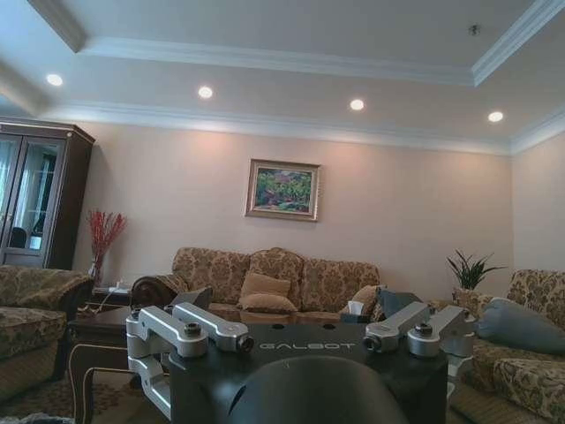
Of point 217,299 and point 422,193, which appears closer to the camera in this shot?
point 217,299

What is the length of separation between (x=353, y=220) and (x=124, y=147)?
2679mm

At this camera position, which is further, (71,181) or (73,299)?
(71,181)

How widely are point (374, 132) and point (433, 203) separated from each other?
102.8cm

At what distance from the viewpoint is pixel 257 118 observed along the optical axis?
3922 millimetres

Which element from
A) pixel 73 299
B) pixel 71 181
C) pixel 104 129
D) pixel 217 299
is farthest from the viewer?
pixel 104 129

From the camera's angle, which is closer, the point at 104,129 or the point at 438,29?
the point at 438,29

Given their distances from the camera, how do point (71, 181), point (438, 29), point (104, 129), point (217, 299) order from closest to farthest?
1. point (438, 29)
2. point (217, 299)
3. point (71, 181)
4. point (104, 129)

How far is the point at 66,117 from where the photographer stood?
12.762 feet

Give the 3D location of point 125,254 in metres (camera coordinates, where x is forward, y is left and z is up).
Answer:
(3.656, 1.627, -0.431)

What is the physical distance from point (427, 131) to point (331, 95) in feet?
4.408

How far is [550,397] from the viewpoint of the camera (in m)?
1.394

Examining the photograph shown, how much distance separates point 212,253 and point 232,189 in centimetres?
78.8

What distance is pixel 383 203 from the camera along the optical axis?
3825mm

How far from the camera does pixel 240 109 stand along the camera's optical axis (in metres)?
3.839

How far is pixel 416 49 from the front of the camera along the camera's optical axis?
9.102ft

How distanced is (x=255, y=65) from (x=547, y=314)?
110.74 inches

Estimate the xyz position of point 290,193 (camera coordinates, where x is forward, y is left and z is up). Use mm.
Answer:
(3811, -121, 233)

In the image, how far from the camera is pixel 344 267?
340.1 cm

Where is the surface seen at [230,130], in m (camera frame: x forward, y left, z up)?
(3.918, 0.545, 0.951)

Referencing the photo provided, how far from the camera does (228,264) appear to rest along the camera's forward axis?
338.5cm

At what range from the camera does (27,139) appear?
340.8 centimetres

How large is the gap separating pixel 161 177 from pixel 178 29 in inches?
62.59
